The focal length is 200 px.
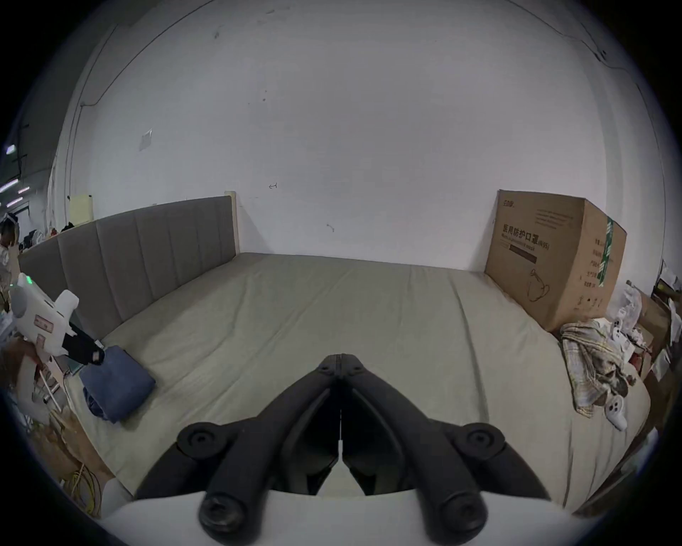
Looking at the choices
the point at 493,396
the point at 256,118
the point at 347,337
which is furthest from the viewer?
the point at 256,118

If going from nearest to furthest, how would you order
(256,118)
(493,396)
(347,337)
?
(493,396)
(347,337)
(256,118)

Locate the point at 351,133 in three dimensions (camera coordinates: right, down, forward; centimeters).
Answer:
(5.5, -70.0, 85.5)

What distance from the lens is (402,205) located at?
3.149 ft

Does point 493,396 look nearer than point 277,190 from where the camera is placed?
Yes

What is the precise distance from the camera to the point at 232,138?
91.6cm

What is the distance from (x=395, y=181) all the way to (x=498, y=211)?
0.613 meters

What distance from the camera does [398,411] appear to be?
0.201 ft

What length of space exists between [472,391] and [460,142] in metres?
1.090

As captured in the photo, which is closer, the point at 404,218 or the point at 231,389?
the point at 231,389

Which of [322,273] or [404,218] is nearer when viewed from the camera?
[322,273]

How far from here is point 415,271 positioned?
3.118 feet

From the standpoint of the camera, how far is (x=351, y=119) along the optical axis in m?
0.826

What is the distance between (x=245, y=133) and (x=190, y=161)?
48.7cm

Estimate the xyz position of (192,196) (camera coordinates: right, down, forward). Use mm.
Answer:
(-1018, -531, 1076)

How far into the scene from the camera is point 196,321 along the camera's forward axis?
1.600 ft

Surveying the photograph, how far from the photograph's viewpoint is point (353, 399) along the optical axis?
0.077 m

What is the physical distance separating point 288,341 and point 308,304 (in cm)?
17.8

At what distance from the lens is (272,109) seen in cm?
83.8

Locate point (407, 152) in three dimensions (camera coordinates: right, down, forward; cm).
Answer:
(33.2, -59.9, 85.3)

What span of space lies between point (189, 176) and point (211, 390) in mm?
1398

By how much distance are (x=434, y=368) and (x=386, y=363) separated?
11.2cm

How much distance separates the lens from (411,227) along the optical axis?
0.992 m
